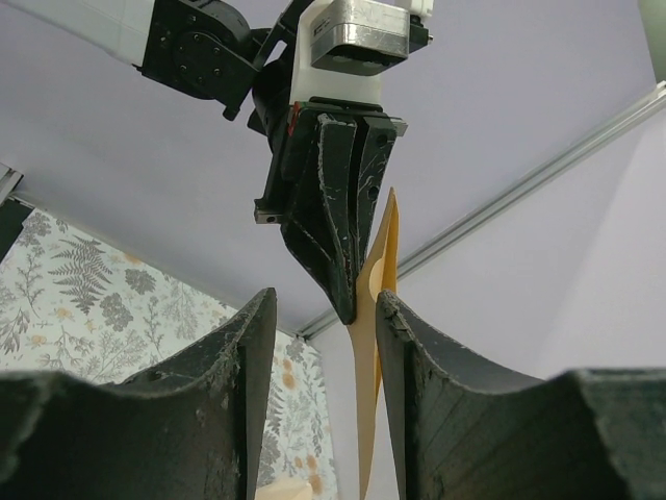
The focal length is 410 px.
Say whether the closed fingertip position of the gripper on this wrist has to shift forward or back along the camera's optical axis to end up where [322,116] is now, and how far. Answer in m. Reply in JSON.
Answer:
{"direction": "forward", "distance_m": 0.082}

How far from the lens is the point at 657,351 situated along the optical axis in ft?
1.974

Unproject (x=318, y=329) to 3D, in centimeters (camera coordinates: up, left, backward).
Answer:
(-21.1, 3.3, -110.0)

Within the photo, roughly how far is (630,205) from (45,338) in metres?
0.987

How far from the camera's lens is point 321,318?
1090 mm

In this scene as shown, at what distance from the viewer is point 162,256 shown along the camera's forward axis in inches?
32.91

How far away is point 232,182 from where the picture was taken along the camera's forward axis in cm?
77.2

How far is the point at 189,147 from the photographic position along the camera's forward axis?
70.9 cm

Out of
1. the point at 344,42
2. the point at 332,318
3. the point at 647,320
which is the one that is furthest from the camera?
the point at 332,318

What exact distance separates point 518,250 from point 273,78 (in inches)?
27.14

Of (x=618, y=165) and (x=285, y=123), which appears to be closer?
(x=285, y=123)

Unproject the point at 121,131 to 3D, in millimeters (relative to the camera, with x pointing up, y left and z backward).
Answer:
(199, 349, -672)

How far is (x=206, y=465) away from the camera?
0.062 m

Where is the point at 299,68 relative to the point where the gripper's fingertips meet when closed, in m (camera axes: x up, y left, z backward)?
(0.124, 0.016, -0.086)

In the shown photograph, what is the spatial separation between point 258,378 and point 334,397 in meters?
0.932

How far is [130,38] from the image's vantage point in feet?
0.886

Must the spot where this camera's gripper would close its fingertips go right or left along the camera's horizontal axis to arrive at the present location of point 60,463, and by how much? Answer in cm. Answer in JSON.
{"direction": "left", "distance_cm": 2.0}

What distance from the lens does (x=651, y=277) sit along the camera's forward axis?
25.81 inches

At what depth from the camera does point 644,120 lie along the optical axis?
2.613 feet

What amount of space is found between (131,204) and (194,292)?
0.704ft

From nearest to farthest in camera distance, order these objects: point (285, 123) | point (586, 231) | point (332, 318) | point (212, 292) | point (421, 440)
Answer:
point (421, 440)
point (285, 123)
point (586, 231)
point (212, 292)
point (332, 318)

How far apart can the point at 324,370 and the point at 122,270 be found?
53.8 cm

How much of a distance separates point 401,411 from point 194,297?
2.687ft

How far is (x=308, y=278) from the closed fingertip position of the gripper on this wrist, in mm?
843

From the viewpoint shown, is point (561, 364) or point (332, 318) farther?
point (332, 318)

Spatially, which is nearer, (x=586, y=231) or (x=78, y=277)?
(x=78, y=277)

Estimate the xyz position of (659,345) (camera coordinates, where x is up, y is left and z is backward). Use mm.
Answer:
(-140, -491, -604)
